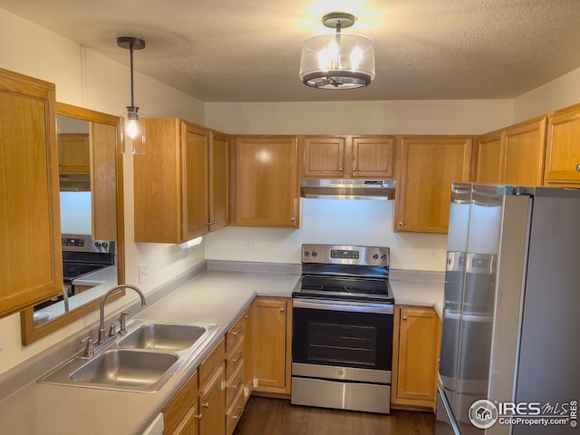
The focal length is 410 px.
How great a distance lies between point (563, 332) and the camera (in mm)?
1262

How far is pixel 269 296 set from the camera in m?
3.10

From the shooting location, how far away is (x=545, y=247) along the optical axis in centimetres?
125

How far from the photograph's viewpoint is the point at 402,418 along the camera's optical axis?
9.79ft

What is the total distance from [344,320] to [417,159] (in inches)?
52.6

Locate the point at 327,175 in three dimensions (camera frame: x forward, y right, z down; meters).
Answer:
(3.22, 0.30, -0.33)

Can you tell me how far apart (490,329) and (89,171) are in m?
1.94

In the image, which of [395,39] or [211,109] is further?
[211,109]

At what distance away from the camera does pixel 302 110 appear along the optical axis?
3.50 meters

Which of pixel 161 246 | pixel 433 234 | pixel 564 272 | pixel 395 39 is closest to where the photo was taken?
pixel 564 272

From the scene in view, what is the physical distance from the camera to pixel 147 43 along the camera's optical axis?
1955mm

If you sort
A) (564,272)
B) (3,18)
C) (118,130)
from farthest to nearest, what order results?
1. (118,130)
2. (3,18)
3. (564,272)

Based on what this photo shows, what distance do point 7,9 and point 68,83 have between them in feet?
1.31

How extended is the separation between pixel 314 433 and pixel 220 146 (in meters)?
2.18

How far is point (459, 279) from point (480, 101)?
2.07m

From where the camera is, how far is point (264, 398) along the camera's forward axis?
322 cm

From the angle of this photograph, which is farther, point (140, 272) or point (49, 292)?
point (140, 272)

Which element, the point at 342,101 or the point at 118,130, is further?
the point at 342,101

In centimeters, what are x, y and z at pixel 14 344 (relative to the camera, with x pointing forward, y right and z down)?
(164, -111, 51)

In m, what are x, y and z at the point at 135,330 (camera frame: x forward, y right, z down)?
(2.29, -0.87, 0.63)

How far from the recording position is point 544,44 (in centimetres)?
188

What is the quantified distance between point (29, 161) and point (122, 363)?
1253 millimetres

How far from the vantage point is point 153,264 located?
2734 mm
